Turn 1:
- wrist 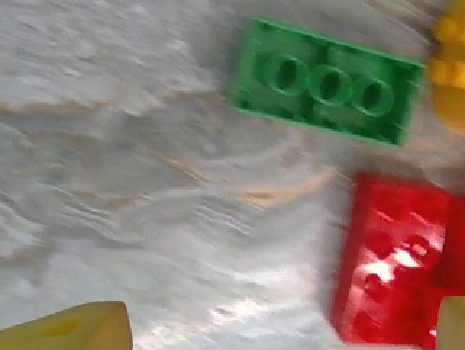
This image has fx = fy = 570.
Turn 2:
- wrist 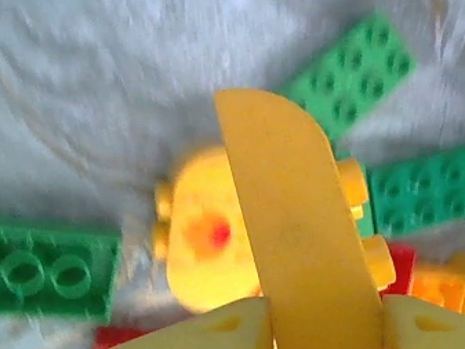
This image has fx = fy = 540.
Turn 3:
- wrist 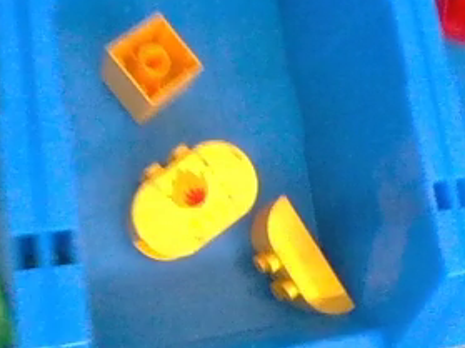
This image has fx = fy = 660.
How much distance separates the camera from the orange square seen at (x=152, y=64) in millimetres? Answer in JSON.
{"value_mm": 313}
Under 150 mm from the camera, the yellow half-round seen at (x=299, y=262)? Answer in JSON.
{"value": false}
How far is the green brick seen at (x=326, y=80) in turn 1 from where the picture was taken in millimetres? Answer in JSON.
{"value_mm": 195}
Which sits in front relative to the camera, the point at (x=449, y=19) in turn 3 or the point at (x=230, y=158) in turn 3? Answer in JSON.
{"value": "point at (x=230, y=158) in turn 3"}
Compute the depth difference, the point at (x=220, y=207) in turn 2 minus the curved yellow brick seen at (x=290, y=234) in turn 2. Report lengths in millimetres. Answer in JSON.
{"value_mm": 116}
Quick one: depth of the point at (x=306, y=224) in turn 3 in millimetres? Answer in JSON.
{"value_mm": 351}
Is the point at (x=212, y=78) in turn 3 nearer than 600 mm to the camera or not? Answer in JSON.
{"value": true}
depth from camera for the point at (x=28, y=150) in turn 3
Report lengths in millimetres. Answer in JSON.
{"value_mm": 216}
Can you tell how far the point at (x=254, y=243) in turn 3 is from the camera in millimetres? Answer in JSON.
{"value_mm": 335}
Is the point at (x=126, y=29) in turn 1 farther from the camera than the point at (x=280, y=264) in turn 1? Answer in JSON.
{"value": false}
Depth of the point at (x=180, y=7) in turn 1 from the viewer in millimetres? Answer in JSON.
{"value_mm": 199}
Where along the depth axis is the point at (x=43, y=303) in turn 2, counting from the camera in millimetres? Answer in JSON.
{"value_mm": 217}
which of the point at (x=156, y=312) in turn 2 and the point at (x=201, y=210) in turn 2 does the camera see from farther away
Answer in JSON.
{"value": "point at (x=156, y=312) in turn 2"}
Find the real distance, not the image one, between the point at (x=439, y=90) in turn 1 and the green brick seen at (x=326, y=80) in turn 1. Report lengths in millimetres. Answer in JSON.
{"value_mm": 51}
